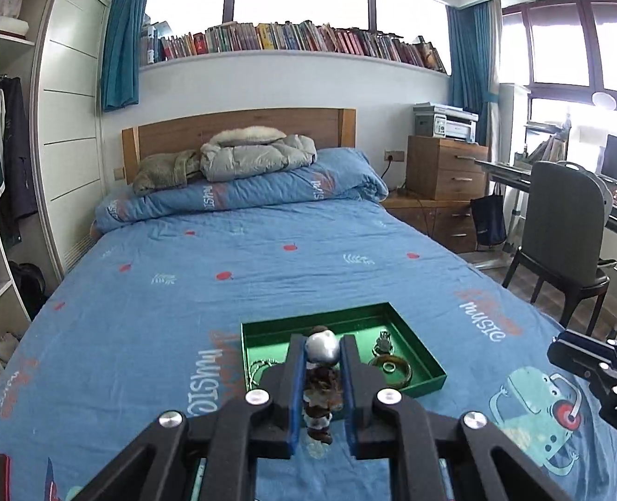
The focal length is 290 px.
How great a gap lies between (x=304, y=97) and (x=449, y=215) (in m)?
1.30

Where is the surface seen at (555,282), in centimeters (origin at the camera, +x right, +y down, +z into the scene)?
(100.9, 11.5, 83.4)

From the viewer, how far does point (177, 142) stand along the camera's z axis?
160.8cm

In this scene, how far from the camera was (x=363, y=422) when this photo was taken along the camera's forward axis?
2.56 inches

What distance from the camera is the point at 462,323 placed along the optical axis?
1.746 ft

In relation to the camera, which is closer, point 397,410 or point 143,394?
point 397,410

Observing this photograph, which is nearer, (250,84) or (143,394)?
(143,394)

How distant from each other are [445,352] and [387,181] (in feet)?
5.96

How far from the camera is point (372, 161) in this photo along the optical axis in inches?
78.88

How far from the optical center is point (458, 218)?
186.3 cm

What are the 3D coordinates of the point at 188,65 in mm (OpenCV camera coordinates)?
(-801, -1230, 1470)

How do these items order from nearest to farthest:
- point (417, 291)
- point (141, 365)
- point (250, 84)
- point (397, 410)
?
1. point (397, 410)
2. point (141, 365)
3. point (417, 291)
4. point (250, 84)

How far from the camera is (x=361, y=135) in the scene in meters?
1.91

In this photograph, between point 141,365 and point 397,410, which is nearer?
point 397,410

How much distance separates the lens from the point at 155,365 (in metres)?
0.44

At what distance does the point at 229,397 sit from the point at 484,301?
24.01 inches

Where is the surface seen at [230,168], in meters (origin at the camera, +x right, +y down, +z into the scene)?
(-0.377, -0.397, 1.303)

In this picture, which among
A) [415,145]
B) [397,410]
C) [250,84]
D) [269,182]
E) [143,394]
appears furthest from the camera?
[415,145]

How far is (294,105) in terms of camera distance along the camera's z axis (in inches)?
68.17

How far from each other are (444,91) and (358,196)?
1351 millimetres

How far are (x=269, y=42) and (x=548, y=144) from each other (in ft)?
6.35

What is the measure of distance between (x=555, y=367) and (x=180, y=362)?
72.4 centimetres

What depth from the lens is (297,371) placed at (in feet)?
0.29
